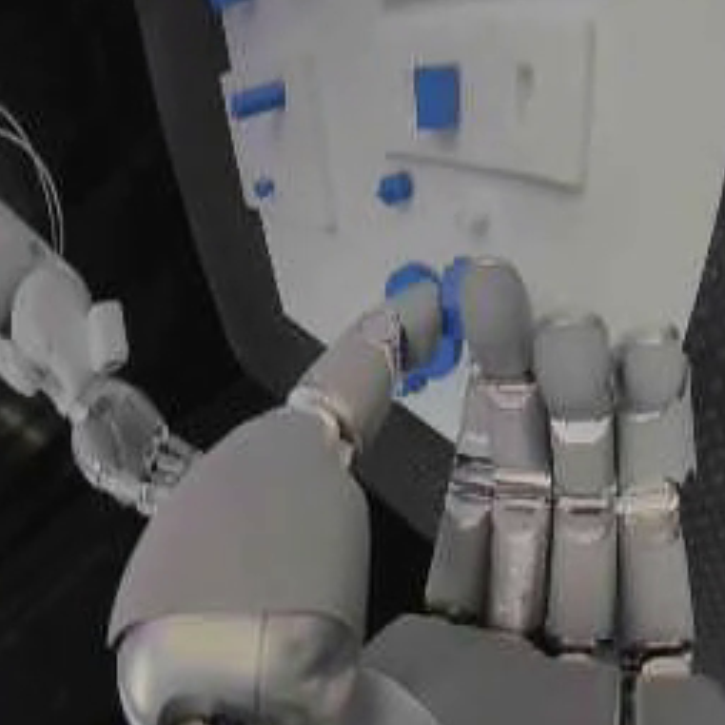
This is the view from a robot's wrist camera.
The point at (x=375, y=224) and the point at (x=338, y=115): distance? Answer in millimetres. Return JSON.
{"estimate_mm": 61}
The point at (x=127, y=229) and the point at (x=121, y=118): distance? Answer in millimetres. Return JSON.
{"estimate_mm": 168}
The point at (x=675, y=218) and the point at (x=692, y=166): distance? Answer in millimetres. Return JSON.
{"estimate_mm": 16}
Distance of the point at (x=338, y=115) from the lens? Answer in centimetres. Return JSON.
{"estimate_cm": 22.9}
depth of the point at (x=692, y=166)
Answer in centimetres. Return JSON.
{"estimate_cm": 9.3}
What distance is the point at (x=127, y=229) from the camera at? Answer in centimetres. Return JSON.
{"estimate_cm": 67.1}
